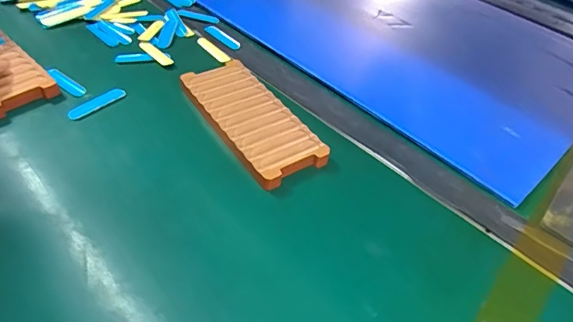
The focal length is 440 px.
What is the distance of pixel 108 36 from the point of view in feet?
1.905

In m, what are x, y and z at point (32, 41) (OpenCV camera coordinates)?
(-0.357, -0.168, 0.598)

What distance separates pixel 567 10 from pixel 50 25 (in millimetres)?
807

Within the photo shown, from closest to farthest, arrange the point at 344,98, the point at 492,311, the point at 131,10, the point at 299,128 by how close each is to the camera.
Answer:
the point at 492,311
the point at 299,128
the point at 344,98
the point at 131,10

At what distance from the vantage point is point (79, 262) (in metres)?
0.319

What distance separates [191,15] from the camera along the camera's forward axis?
0.604 metres

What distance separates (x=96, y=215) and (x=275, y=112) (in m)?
0.192

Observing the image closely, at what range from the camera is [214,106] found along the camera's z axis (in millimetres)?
440

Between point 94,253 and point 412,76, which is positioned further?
point 412,76

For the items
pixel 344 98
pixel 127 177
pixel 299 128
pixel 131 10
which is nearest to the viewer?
pixel 127 177

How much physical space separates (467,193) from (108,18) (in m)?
0.507

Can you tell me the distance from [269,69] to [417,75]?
0.182 metres

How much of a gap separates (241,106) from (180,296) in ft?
0.666

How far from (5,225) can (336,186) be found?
27.7 centimetres

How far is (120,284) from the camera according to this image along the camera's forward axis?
30.9 cm

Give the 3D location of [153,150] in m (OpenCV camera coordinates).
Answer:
(-0.129, -0.010, 0.419)

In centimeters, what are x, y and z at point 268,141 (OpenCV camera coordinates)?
(-1.7, -1.8, 41.1)

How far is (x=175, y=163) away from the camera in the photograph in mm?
402

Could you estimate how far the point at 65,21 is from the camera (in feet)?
1.955

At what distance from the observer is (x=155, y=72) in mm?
516

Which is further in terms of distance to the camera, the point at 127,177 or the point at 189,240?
the point at 127,177

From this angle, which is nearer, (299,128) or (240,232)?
(240,232)

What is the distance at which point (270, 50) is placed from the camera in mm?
555
